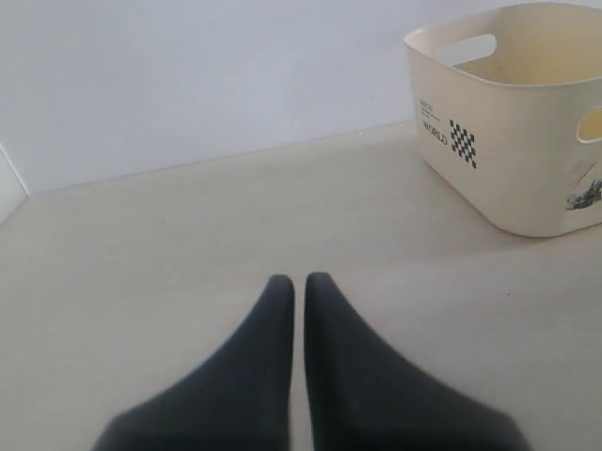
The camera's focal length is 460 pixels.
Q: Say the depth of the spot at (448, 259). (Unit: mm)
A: 415 millimetres
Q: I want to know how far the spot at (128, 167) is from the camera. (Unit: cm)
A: 71.9 centimetres
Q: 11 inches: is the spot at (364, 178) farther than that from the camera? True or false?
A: true
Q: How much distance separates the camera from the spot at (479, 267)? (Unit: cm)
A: 39.8 centimetres
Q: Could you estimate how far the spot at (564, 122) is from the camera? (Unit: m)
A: 0.334 metres
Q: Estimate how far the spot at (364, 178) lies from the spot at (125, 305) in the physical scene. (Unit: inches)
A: 12.0 inches
